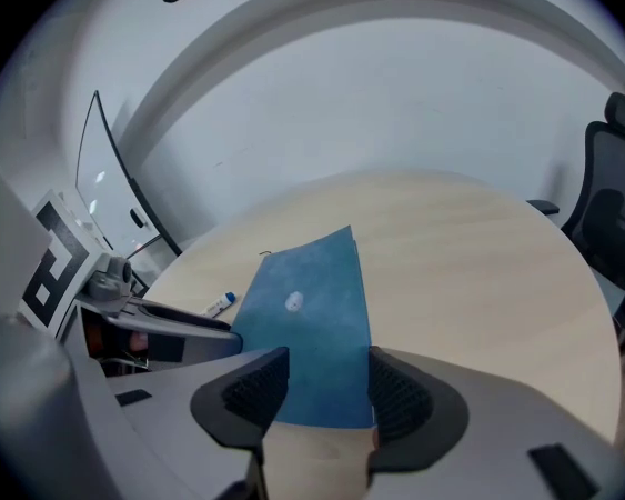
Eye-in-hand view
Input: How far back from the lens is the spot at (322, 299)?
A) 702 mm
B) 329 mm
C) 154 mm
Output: C) 154 mm
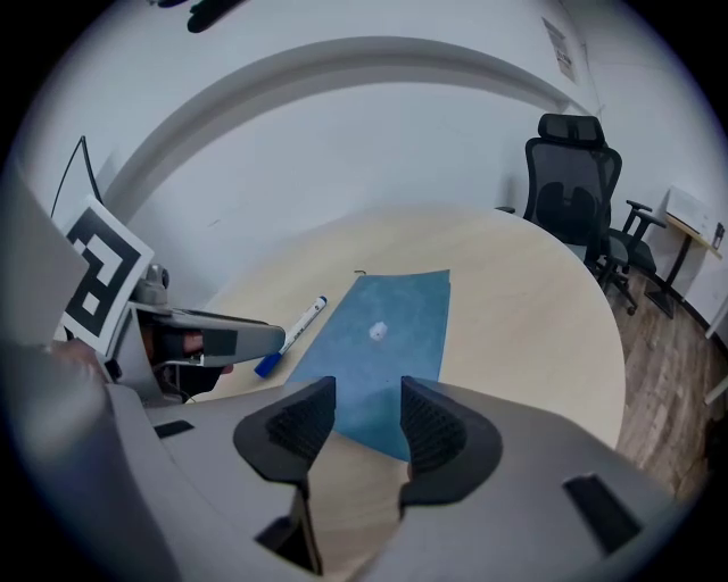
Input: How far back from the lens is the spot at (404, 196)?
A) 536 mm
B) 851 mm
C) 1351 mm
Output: B) 851 mm
